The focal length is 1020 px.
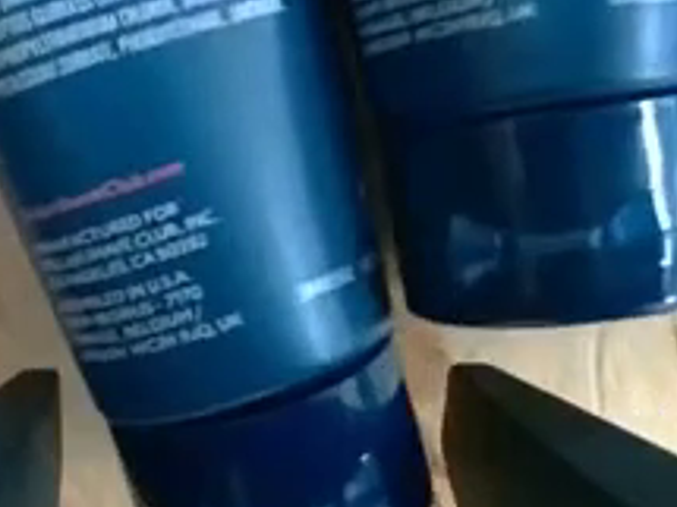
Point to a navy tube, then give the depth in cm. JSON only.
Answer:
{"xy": [127, 102], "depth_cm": 7.8}

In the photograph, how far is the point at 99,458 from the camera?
0.113 meters

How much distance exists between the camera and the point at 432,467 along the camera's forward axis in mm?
118

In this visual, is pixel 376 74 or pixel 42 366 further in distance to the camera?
pixel 42 366

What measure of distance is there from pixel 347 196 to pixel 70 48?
1.04 inches

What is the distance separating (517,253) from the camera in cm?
8.7

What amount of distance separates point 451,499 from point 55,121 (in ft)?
0.214

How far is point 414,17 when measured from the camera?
8.3 cm

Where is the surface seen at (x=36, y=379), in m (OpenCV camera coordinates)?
(-0.030, 0.012, 0.097)

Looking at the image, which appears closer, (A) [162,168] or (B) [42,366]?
(A) [162,168]

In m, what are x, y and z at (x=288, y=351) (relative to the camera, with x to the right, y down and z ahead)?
(-0.004, 0.008, 0.086)

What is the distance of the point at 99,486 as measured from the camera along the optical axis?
11.4 centimetres

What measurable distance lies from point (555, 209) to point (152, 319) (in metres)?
0.034

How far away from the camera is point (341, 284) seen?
0.088m

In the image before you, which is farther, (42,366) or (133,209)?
(42,366)

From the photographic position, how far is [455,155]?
0.283 ft

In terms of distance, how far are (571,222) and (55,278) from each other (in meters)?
0.042

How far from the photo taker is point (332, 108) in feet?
0.284
